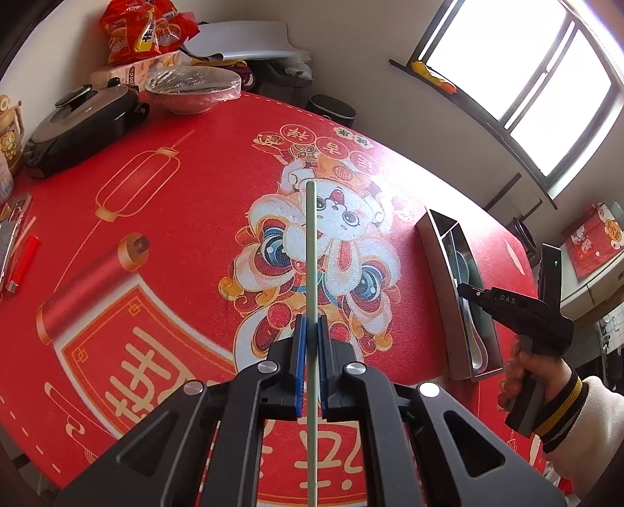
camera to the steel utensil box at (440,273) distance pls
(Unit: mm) Depth: 311 mm.
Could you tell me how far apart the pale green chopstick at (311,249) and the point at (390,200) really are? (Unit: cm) About 31.4 cm.
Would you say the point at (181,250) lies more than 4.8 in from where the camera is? yes
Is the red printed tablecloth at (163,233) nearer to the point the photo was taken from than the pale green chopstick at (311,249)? no
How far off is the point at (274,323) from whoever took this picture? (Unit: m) It's roughly 0.221 m from the lens.
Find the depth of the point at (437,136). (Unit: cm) Close to 104.3 cm.
